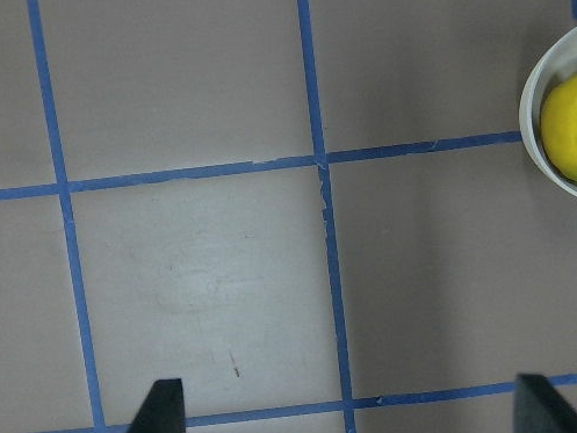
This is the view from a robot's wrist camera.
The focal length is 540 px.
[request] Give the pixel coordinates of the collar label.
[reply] I can't see the collar label here.
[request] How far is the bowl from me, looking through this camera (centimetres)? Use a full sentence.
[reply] From where the picture was taken, the bowl is about 43.2cm away.
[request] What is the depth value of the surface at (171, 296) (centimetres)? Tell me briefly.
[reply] The camera depth at the surface at (171, 296) is 51.6cm.
